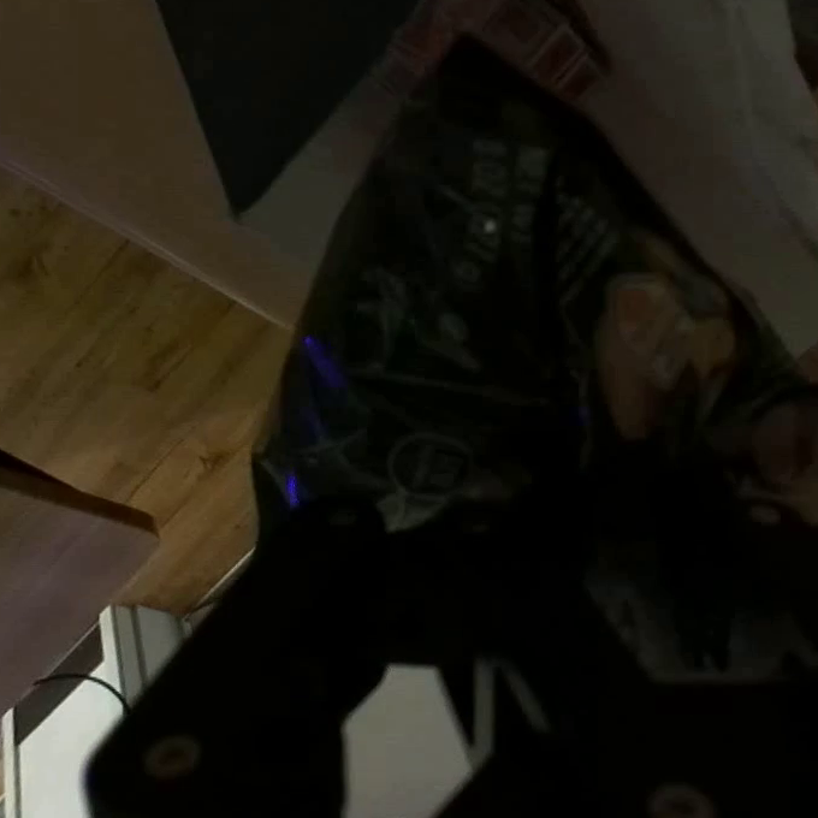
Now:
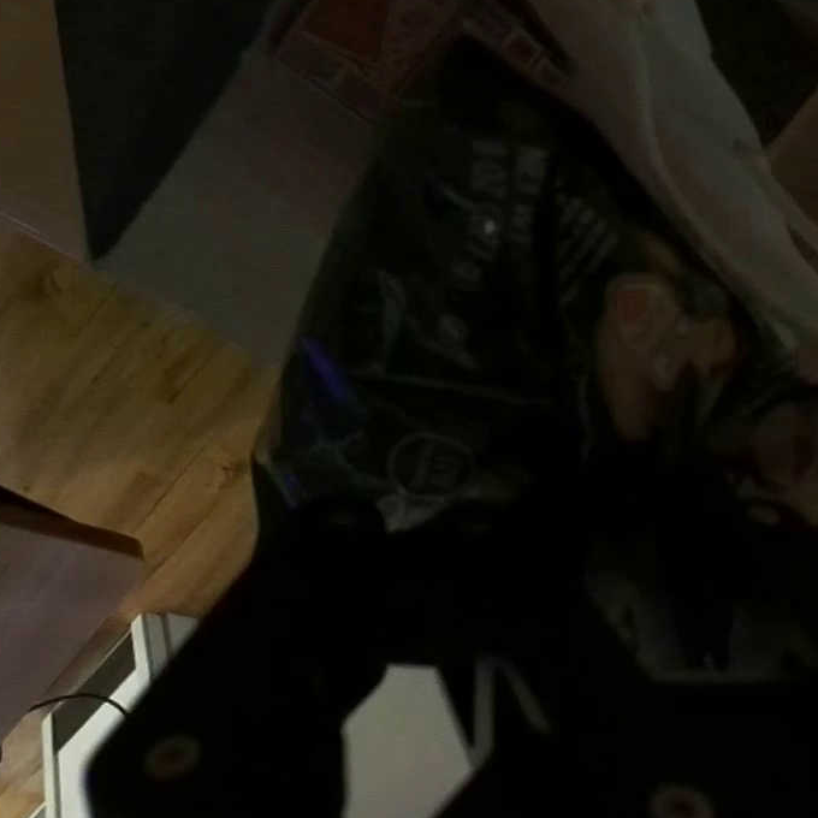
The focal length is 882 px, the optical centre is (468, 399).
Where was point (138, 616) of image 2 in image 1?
[109, 606]
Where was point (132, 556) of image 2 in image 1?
[148, 532]
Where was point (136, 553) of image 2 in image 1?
[151, 530]
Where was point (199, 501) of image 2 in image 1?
[176, 491]
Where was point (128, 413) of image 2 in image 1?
[109, 400]
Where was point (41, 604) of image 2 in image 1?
[55, 576]
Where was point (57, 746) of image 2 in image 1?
[19, 737]
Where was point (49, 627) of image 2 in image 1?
[61, 600]
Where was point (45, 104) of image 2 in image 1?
[102, 78]
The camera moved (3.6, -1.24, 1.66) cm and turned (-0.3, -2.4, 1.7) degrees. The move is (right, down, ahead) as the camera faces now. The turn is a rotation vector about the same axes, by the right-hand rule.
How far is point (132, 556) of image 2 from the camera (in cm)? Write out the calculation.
In image 1: (148, 532)
Lens distortion: small
Corrected for the turn = (148, 532) rotated by (0.3, 2.4, -1.7) degrees = (193, 534)
Parallax in x = 193 − 132 = 61 px
Pixels from centre = 193 − 468 = -275 px
Depth = (focal length × move right − pixels from centre × move ahead) ÷ parallax = (882 × 3.6 − (-275) × 1.66) ÷ 61 = (3175.2 − (-456.5)) ÷ 61 = 3631.7 ÷ 61 = 59.5 cm
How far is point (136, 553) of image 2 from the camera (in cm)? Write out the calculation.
In image 1: (151, 530)
Lens distortion: small
Corrected for the turn = (151, 530) rotated by (0.3, 2.4, -1.7) degrees = (196, 532)
Parallax in x = 196 − 136 = 60 px
Pixels from centre = 196 − 468 = -272 px
Depth = (focal length × move right − pixels from centre × move ahead) ÷ parallax = (882 × 3.6 − (-272) × 1.66) ÷ 60 = (3175.2 − (-451.52)) ÷ 60 = 3626.72 ÷ 60 = 60.4 cm
